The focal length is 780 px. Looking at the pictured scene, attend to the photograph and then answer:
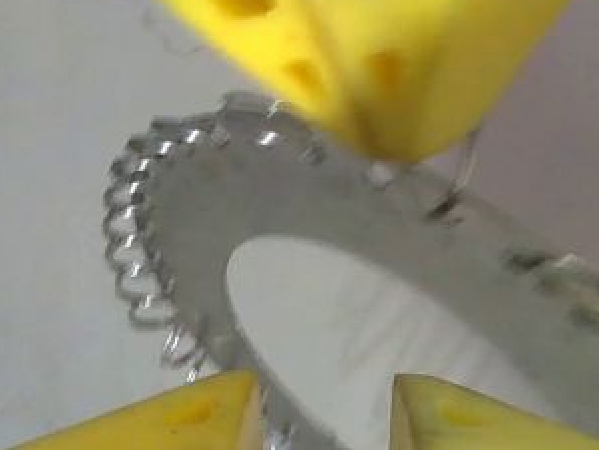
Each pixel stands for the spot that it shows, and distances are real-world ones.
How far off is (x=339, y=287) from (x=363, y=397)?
0.045 metres

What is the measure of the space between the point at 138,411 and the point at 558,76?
1.195 feet

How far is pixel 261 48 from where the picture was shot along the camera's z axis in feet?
0.274

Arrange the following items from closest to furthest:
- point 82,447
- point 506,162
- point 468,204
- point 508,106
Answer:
point 82,447 → point 468,204 → point 506,162 → point 508,106

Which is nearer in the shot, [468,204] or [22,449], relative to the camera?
[22,449]

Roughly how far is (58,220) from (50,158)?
34mm

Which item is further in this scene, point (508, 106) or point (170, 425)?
point (508, 106)

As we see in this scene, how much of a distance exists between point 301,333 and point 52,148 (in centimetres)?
13.2

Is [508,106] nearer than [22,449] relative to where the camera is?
No

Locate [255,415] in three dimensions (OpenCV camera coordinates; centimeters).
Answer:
(-0.5, 2.1, 9.0)

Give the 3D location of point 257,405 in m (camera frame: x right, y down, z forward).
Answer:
(-0.005, 0.020, 0.092)

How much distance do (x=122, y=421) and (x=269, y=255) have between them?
222mm

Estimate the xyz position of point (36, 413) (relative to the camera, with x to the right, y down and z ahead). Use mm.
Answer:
(-81, 58, 253)

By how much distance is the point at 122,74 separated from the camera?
36.1 cm

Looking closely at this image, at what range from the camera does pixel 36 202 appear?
307mm

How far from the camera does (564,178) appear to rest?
0.350m

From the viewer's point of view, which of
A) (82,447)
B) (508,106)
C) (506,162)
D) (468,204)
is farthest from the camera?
(508,106)

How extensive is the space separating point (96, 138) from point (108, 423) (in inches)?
10.49

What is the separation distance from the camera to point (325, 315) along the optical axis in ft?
0.945

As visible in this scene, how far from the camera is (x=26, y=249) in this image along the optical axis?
0.292 meters

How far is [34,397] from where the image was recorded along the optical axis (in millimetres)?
256

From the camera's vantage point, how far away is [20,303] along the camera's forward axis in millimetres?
277

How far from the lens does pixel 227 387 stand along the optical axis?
88 millimetres
